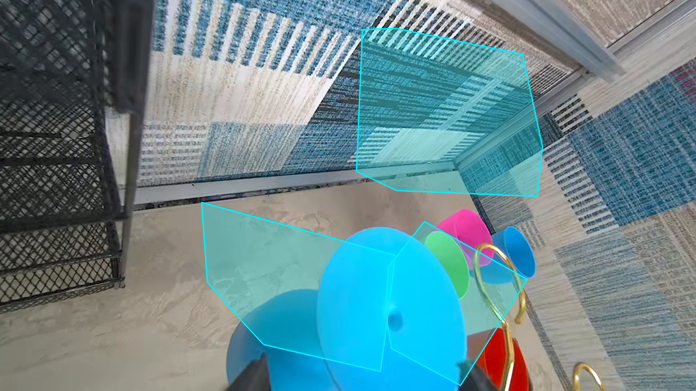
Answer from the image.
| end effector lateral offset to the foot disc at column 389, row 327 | Right 13mm. |
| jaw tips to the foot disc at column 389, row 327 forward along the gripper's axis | 36mm. |
